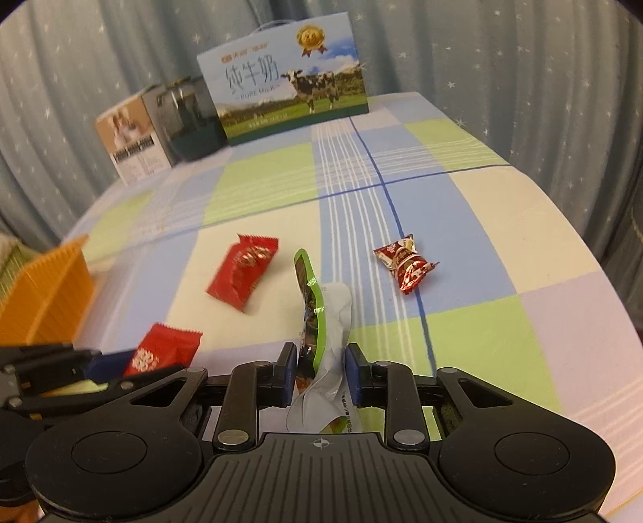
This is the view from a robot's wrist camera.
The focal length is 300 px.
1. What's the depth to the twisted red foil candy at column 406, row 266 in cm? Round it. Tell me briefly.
Somewhere near 21 centimetres.
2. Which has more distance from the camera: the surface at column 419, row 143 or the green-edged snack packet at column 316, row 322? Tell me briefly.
The surface at column 419, row 143 is more distant.
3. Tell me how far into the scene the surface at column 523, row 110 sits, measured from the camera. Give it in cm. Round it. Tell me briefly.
I'd say 67 centimetres.
